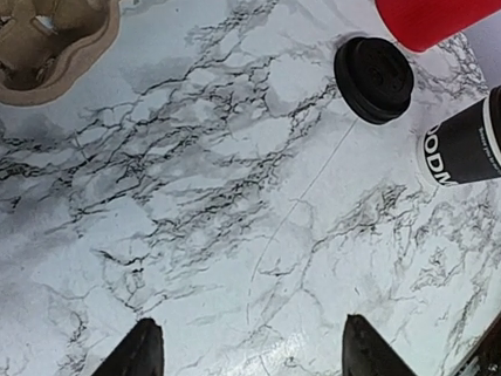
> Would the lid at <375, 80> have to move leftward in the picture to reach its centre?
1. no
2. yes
2.
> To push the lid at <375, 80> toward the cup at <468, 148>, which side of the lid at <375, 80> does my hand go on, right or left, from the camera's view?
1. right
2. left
2.
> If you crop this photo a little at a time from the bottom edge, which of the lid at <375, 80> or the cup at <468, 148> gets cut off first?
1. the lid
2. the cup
2.
